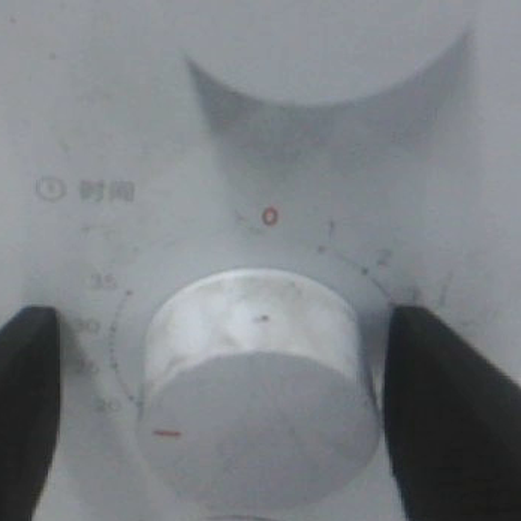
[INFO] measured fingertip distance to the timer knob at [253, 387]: 0.015 m
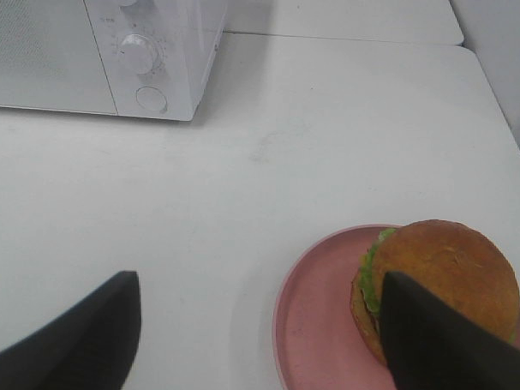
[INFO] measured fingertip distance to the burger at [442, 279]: 0.164 m
